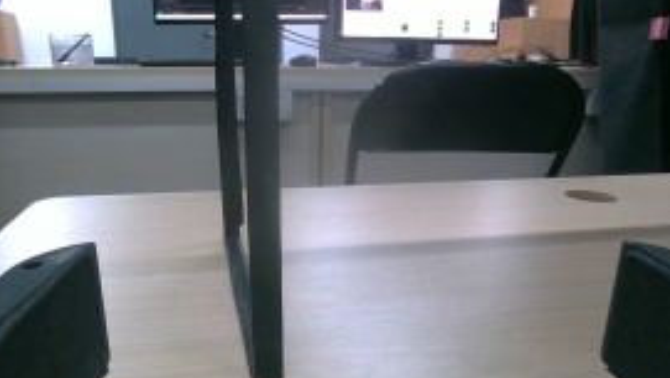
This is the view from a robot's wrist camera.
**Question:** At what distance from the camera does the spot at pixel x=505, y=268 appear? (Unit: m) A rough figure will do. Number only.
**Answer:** 0.37

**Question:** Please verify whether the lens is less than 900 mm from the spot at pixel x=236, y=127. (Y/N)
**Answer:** Y

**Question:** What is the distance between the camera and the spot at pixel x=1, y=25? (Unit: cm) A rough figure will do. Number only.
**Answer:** 381

